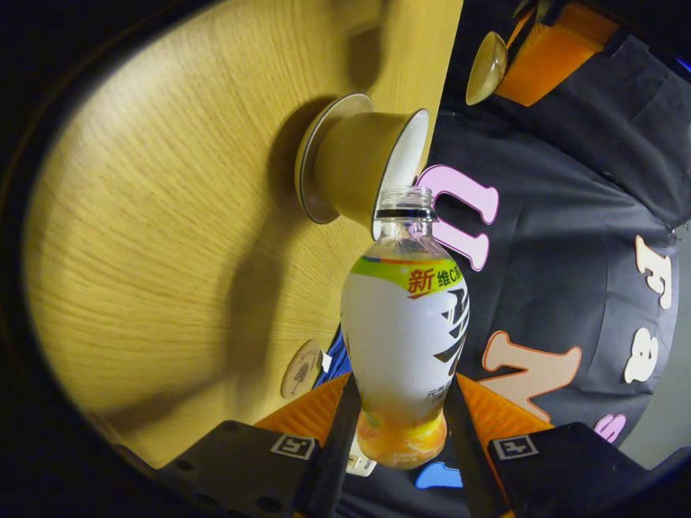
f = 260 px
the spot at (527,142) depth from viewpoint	56 centimetres
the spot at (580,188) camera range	51 centimetres
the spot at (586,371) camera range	38 centimetres
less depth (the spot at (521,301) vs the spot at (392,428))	the spot at (392,428)
